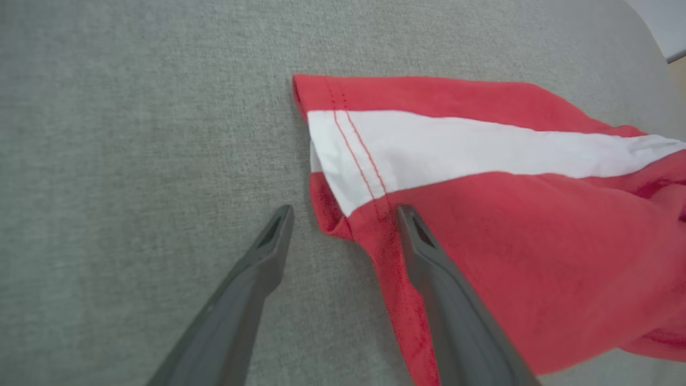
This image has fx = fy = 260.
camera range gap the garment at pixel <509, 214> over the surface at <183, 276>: 3 centimetres
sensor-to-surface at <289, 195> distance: 10 centimetres
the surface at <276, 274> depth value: 8 centimetres
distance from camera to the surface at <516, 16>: 19 centimetres
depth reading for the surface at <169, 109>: 9 centimetres
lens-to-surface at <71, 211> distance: 8 centimetres
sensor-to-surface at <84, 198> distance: 8 centimetres
